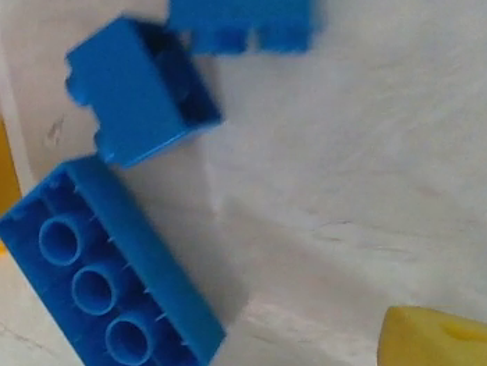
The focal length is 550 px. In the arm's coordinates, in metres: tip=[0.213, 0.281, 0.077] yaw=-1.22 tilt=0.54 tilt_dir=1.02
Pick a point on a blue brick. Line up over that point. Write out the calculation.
Blue brick: at (139, 324)
Going straight down, the gripper lands at: (255, 247)
Gap right in the picture ≈ -0.025 m
Gap up in the picture ≈ -0.016 m
Picture right, in the arm's axes = (cos(yaw), sin(yaw)) = (cos(-1.22), sin(-1.22)) = (0.344, -0.939)
Picture up, in the arm's axes = (-sin(yaw), cos(yaw)) = (0.939, 0.344)
Move = gap right × picture right + gap up × picture up = -0.025 × (0.344, -0.939) + (-0.016) × (0.939, 0.344) = (-0.024, 0.018) m
Target = tip + move = (0.213, 0.281) + (-0.024, 0.018) = (0.189, 0.299) m
Length of the move = √((-0.024)² + 0.018²) = 0.030 m
Lined up before moving (within 0.02 m)? 0.030 ≥ 0.02, so no
